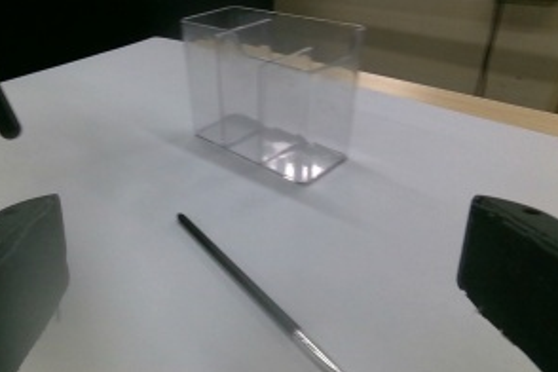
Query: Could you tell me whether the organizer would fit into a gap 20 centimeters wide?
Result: Yes
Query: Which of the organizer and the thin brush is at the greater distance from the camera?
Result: The organizer
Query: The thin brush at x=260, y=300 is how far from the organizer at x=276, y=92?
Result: 13.7 centimeters
